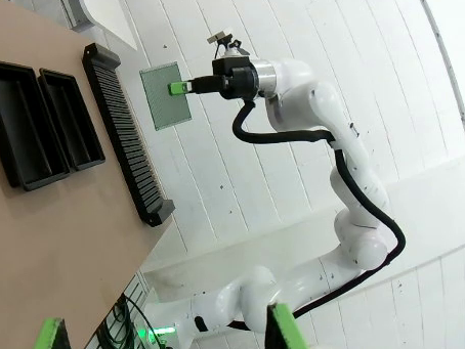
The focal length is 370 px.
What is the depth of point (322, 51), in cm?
184.9
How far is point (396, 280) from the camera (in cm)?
200.4
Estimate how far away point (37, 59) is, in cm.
61.9
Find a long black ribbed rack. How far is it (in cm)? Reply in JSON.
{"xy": [100, 60], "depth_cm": 87.9}
